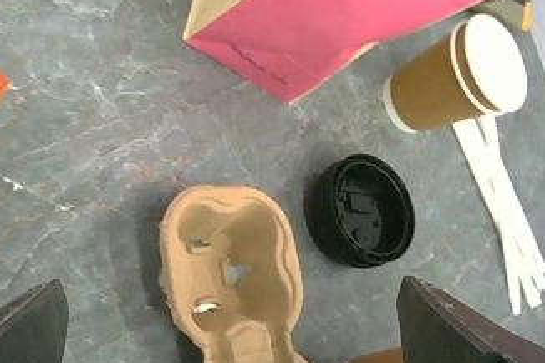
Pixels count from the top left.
Operator: How far forward until the jaws are level with the brown pulp cup carrier at (233, 271)?
Robot: 7.3 inches
